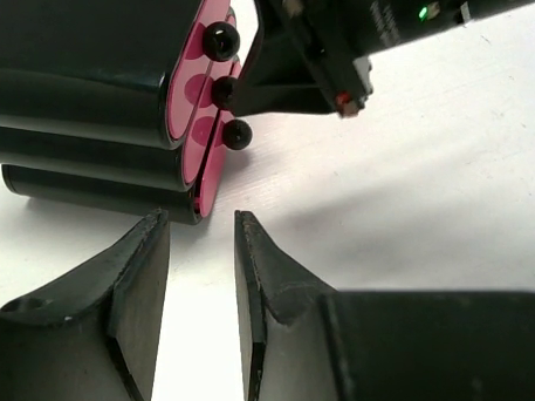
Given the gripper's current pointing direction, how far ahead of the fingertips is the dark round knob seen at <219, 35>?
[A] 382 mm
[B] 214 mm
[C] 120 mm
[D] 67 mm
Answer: B
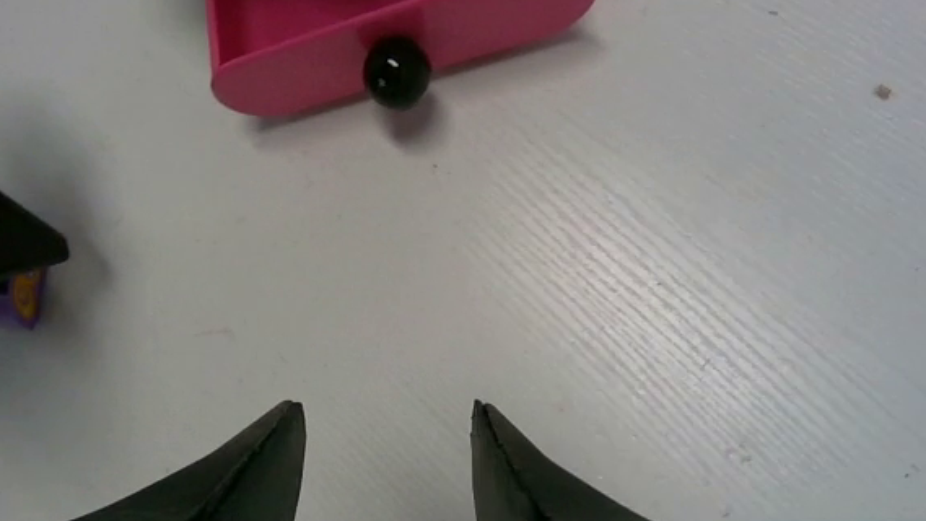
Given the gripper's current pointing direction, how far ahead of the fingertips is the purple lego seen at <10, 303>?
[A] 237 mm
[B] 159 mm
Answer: B
